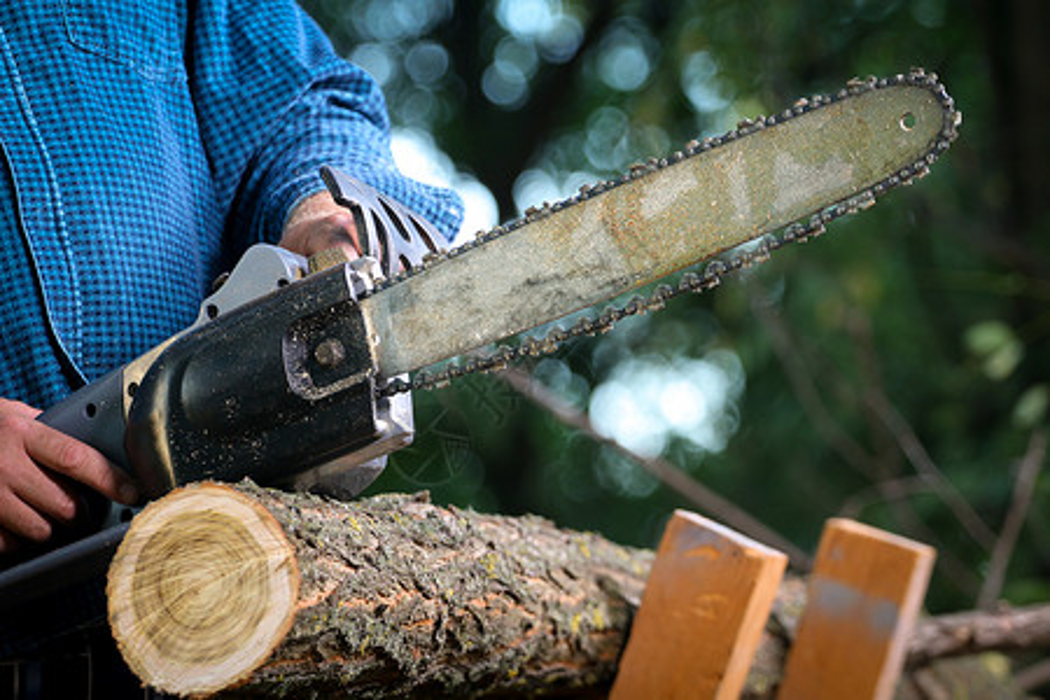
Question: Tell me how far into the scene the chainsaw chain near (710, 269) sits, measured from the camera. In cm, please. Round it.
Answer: 104

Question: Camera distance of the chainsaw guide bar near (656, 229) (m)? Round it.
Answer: 1.04

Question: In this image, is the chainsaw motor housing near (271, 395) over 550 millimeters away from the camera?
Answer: yes

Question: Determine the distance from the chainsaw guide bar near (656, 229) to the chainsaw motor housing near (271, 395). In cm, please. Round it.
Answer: 26

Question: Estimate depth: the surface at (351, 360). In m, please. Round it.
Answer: 1.02

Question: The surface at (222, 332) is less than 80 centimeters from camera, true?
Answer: no

